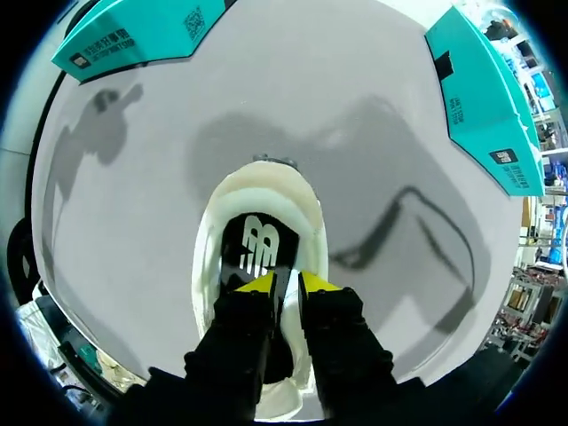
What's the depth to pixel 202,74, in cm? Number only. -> 17.5
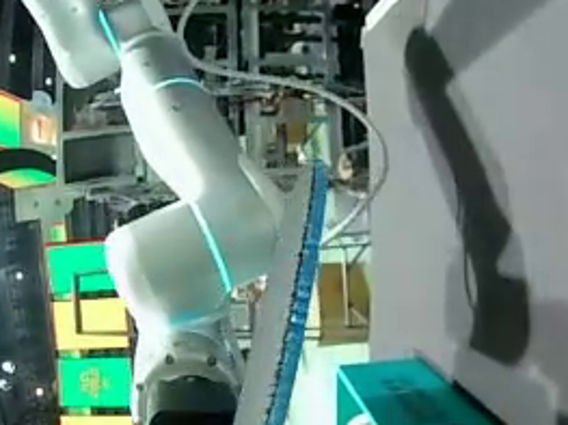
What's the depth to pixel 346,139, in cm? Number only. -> 303.4
